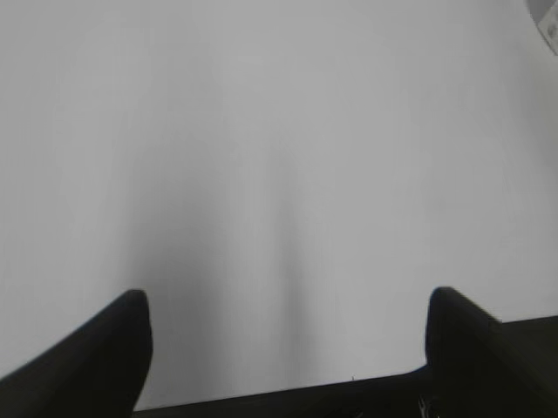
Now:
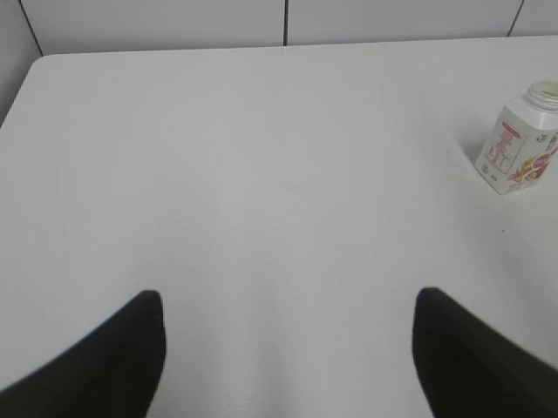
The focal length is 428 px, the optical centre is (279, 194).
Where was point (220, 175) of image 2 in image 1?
[214, 58]
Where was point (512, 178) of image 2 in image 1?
out of view
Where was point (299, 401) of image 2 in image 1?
[319, 328]
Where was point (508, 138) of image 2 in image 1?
out of view
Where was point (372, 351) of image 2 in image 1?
[397, 273]
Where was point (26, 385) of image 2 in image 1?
on the gripper
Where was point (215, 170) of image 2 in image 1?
[208, 51]
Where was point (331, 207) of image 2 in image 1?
[352, 98]
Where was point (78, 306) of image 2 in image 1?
[71, 231]
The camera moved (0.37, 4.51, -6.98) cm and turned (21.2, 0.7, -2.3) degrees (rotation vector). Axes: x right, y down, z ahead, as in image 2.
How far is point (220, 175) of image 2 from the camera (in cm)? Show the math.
Same point in image 1: (214, 58)
Lens distortion: small
Corrected for the turn = (214, 58) rotated by (-21.2, -0.7, 2.3) degrees = (214, 218)
Parallax in y = 218 - 175 = 43 px
Pixels from centre = 218 - 194 = 24 px
Depth = (focal length * move down - pixels from centre * move ahead) / parallax = (428 * 4.51 - 24 * (-6.98)) / 43 = (1930.28 - (-167.52)) / 43 = 2097.8 / 43 = 48.8 cm
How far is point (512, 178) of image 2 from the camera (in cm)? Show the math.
Same point in image 1: out of view, so can't triangulate
Estimated depth ≈ 42.7 cm
